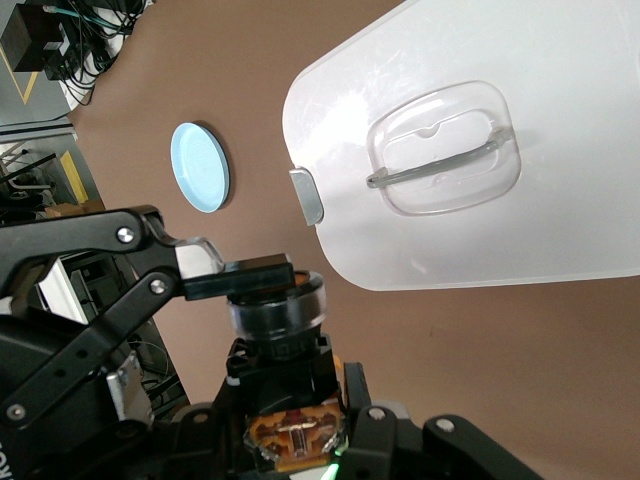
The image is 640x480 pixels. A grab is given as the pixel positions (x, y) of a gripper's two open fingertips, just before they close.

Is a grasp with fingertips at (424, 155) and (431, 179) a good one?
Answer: Yes

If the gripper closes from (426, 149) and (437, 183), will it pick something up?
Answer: Yes

